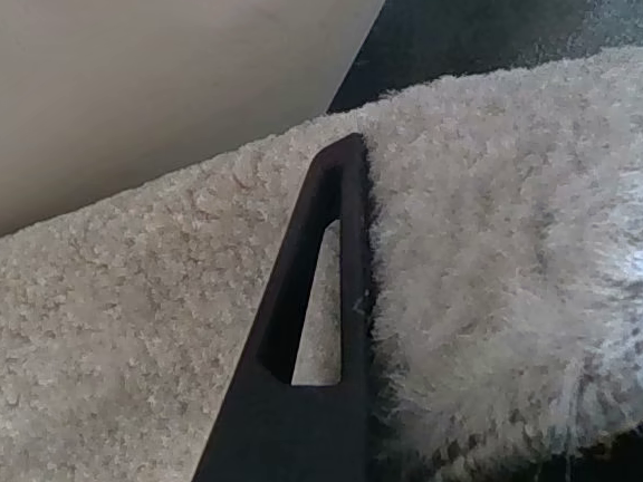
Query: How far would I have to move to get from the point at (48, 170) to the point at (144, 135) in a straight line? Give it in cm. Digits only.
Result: 2.5
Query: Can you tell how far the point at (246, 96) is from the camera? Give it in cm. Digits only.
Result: 19.4
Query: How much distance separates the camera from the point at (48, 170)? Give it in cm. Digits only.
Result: 18.2
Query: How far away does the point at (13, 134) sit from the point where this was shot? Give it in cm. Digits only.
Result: 17.0
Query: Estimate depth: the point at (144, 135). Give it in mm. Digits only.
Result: 189
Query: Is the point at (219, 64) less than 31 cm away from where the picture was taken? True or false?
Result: True.
